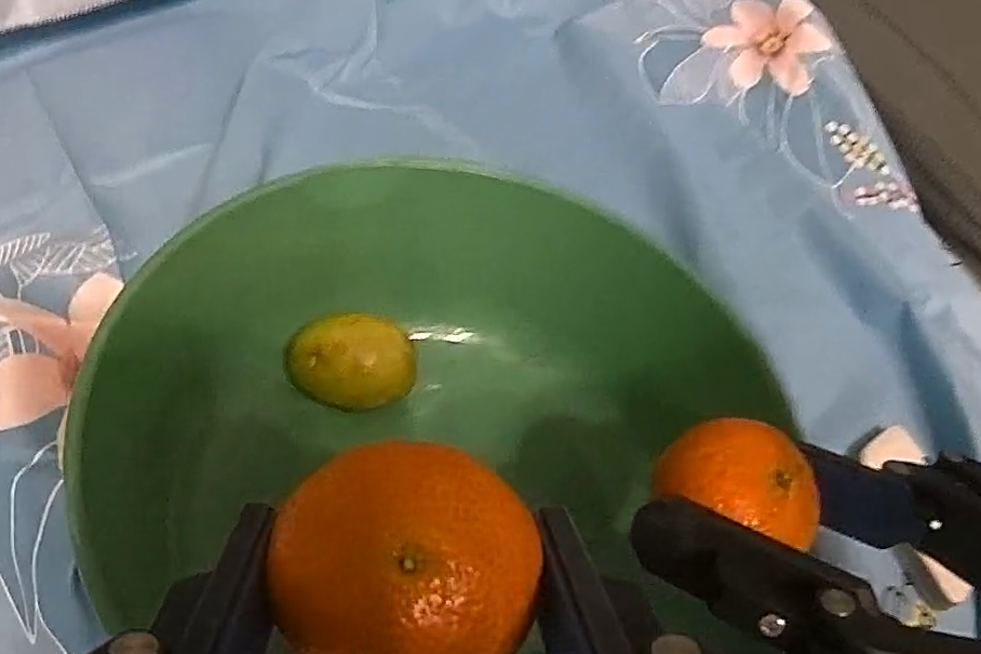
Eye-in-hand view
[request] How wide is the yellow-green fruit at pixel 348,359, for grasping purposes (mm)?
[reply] 47 mm
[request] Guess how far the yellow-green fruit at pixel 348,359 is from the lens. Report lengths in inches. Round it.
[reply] 9 in
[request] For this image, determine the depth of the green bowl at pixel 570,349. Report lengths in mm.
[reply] 259 mm
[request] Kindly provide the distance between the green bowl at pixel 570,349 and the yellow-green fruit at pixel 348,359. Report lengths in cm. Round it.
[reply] 9 cm
